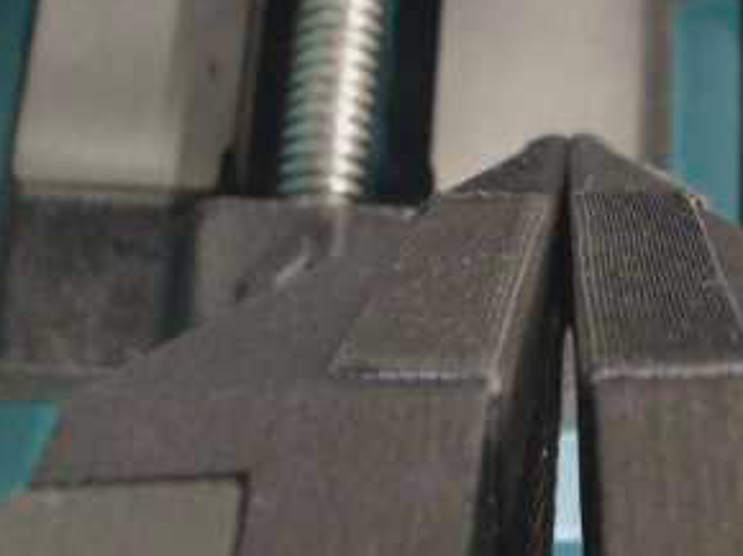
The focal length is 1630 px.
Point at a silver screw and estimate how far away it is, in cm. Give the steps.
Location: (334, 37)
Edges: (300, 10), (384, 18)
Size in pixels = √((384 − 300)² + (18 − 10)²) = 84 px
True size ≈ 1.3 cm
Distance = focal length × true size / size in pixels = 1630 × 1.3 / 84 = 25.2 cm
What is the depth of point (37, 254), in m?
0.247
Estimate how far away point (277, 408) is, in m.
0.089
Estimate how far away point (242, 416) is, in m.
0.088
